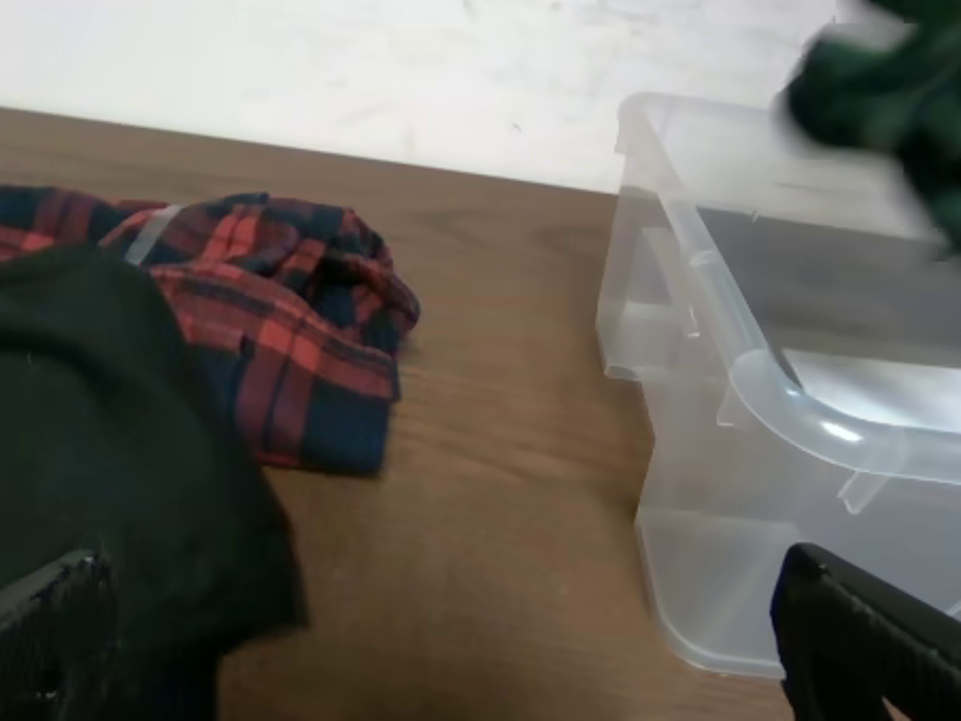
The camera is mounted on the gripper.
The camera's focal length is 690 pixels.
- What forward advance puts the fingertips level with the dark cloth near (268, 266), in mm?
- 245 mm
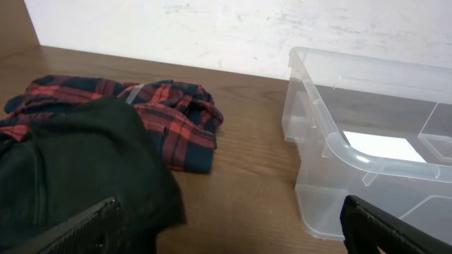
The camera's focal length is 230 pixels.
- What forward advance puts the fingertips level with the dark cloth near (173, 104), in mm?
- 244 mm
